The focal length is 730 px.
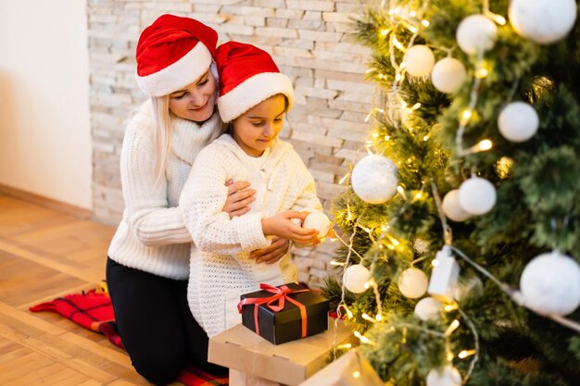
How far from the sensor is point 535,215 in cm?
112

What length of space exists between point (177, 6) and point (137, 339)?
1449 mm

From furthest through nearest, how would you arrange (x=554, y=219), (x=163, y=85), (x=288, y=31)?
(x=288, y=31) > (x=163, y=85) > (x=554, y=219)

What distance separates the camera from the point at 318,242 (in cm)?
175

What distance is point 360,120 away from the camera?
246 centimetres

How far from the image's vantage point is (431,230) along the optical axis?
4.34 ft

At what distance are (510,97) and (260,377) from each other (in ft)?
2.62

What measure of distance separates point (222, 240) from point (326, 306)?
0.94 ft

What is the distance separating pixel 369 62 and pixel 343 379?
62 cm

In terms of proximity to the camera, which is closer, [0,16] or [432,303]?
[432,303]

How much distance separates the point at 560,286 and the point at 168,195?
1173 mm

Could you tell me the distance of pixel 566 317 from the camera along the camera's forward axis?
49.6 inches

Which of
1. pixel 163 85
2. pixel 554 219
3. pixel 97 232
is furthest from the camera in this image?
pixel 97 232

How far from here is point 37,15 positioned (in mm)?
3410

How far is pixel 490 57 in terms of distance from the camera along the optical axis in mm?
1111

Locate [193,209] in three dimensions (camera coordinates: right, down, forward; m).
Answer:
(-0.23, 0.04, 1.74)

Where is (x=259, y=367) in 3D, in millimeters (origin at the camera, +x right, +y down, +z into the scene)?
(-64, 372, 1551)

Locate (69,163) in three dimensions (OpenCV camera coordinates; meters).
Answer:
(-1.05, -0.14, 3.47)

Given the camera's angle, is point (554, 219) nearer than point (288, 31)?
Yes

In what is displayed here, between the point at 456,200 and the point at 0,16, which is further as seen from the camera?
the point at 0,16

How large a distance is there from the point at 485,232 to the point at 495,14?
0.36 metres

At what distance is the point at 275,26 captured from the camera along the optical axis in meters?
2.60

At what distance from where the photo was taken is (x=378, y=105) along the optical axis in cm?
236
